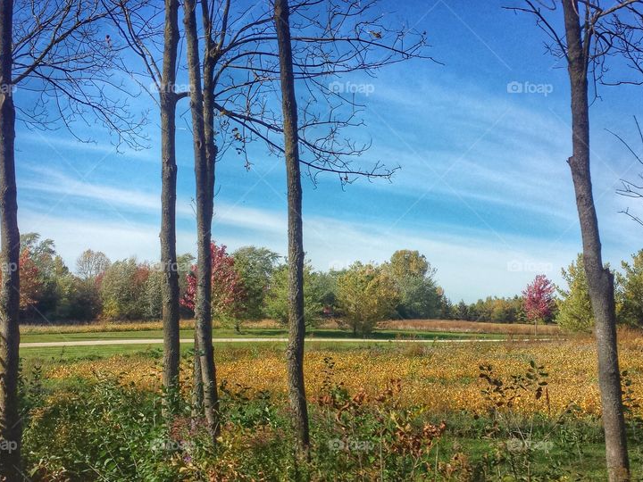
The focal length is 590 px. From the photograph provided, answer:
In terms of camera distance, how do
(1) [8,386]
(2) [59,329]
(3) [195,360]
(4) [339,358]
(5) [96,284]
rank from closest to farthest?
1. (1) [8,386]
2. (3) [195,360]
3. (4) [339,358]
4. (2) [59,329]
5. (5) [96,284]

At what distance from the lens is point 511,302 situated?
63195 mm

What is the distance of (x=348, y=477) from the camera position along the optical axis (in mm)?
4457

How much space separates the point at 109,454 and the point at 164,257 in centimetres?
261

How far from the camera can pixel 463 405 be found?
1059 centimetres

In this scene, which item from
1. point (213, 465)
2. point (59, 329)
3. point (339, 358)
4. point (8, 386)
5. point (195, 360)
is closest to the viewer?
point (213, 465)

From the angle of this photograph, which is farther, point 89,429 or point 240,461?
point 89,429

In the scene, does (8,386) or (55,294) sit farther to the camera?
(55,294)

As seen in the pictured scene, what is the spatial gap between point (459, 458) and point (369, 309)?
3010 centimetres

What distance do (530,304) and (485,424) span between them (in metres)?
41.6

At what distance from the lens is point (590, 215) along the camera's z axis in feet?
15.4

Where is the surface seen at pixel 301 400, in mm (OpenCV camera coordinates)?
(-180, 1440, 5306)

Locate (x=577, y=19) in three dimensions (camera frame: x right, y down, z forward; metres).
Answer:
(2.21, -1.91, 5.01)

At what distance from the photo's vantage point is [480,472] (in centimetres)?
486

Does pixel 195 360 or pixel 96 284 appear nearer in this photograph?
pixel 195 360

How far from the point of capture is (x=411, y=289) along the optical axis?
55.4 meters

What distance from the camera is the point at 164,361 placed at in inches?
282

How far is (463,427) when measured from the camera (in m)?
8.80

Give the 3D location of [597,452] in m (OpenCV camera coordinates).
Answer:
(3.65, 2.79, 7.67)

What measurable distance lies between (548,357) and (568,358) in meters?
0.68

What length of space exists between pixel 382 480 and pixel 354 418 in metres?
0.68

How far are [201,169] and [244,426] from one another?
3.33 metres

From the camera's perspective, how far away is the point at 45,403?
27.2 ft
